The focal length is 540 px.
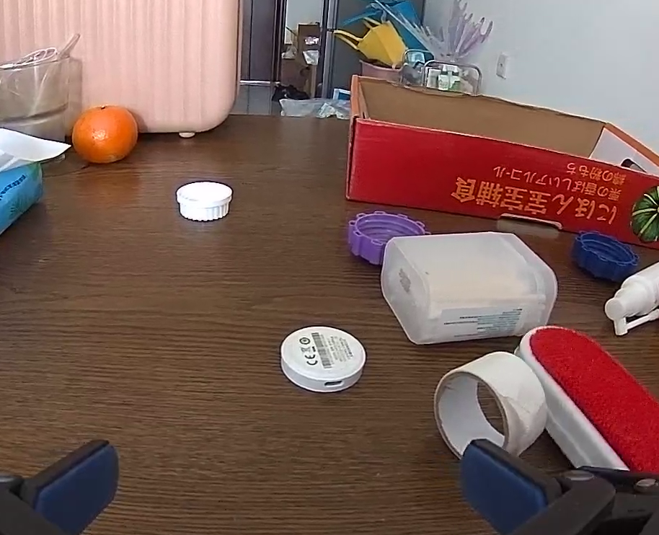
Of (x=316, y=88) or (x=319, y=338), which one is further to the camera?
(x=316, y=88)

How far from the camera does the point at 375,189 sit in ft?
1.43

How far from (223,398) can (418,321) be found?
0.10 m

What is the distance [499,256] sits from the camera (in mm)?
293

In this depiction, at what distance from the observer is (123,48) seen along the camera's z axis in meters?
0.49

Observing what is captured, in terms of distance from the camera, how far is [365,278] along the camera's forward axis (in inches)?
13.25

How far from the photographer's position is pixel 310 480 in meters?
0.20

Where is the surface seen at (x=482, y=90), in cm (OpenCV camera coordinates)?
(62.5, -72.3, 205.3)

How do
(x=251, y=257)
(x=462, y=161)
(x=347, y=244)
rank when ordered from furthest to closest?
(x=462, y=161) > (x=347, y=244) > (x=251, y=257)

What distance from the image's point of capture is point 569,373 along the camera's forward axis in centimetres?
22.6

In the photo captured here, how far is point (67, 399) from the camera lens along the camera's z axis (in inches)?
8.56

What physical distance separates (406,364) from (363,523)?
9.9cm

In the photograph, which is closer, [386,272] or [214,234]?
[386,272]

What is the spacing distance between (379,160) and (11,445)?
33.1 centimetres

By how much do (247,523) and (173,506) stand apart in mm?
29

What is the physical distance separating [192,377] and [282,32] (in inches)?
185.66

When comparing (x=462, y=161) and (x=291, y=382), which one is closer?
(x=291, y=382)

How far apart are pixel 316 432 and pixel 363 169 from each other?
0.839 feet

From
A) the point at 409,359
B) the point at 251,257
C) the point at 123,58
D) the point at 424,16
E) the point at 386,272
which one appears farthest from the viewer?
the point at 424,16

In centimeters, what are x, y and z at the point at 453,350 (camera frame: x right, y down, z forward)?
(6.6, 4.4, 28.1)

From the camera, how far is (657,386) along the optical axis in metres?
0.27

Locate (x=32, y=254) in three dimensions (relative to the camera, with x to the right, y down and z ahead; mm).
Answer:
(-200, -12, 326)

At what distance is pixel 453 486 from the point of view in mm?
202
